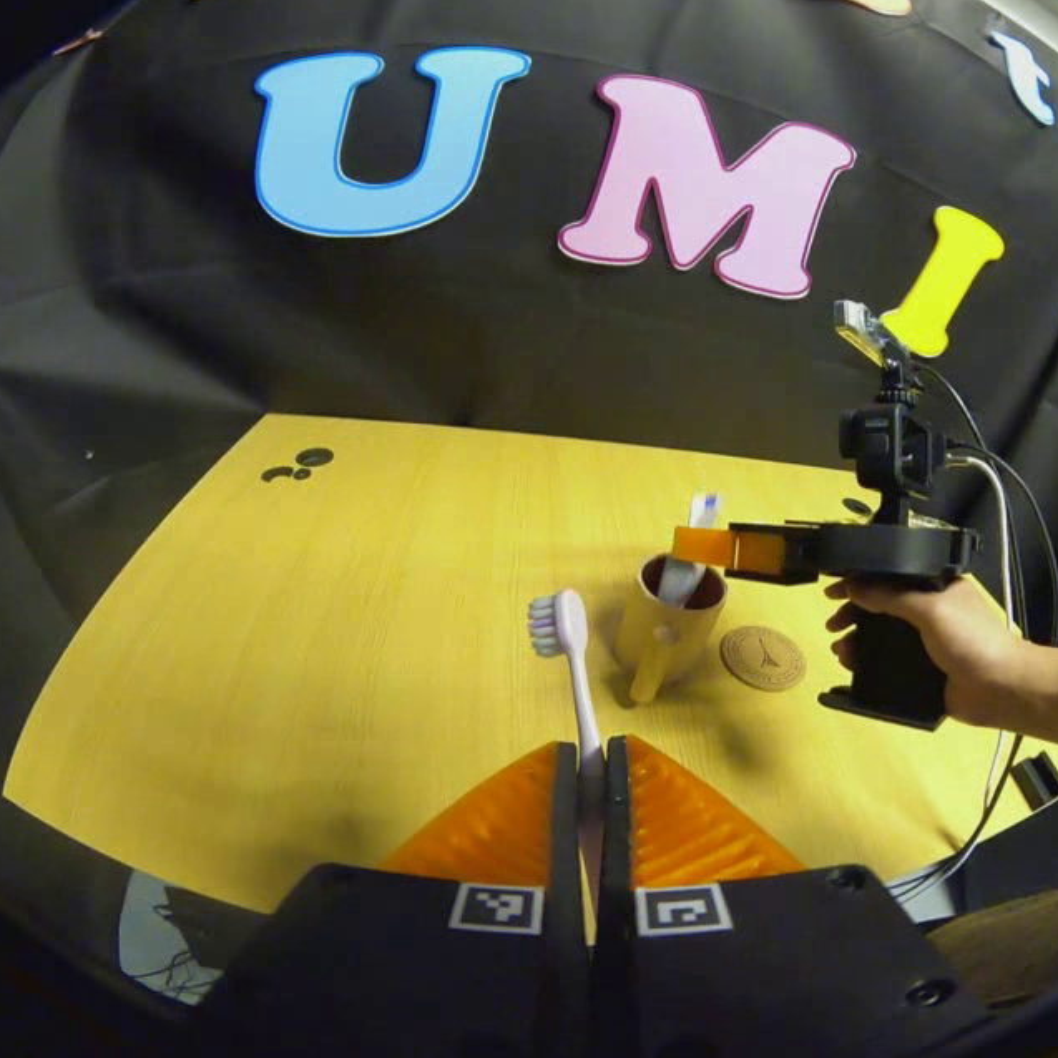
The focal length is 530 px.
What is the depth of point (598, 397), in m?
0.723
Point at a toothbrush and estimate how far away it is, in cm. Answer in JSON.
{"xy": [558, 631], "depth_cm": 16.6}
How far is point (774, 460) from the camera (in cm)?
83.4
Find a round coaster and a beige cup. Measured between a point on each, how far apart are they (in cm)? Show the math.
Round coaster: at (758, 653), depth ≈ 47.3 cm
Beige cup: at (661, 636), depth ≈ 36.7 cm
Difference across the image ≈ 11.8 cm
Depth difference = 47.3 - 36.7 = 10.6 cm
Straight-line distance = sqrt(difference across the image^2 + depth difference^2) = sqrt(11.8^2 + 10.6^2) = 15.9 cm
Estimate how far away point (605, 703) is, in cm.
40.0
